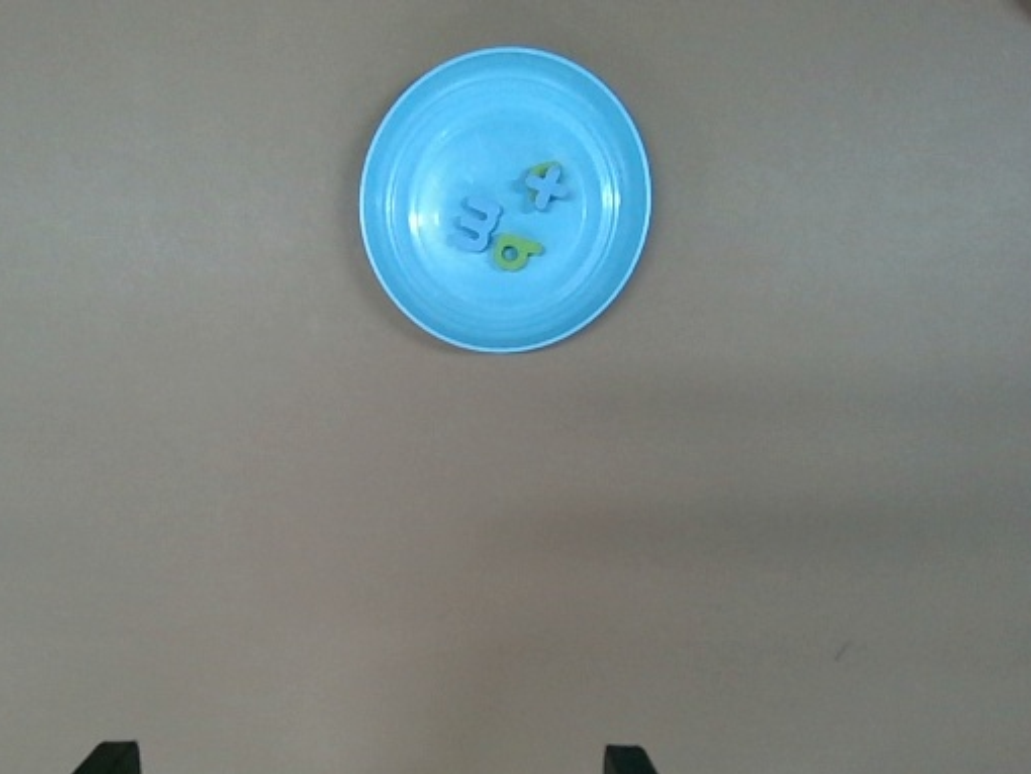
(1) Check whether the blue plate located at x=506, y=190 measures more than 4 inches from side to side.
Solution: yes
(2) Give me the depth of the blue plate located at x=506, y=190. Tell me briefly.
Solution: Looking through the camera, the blue plate located at x=506, y=190 is about 0.553 meters away.
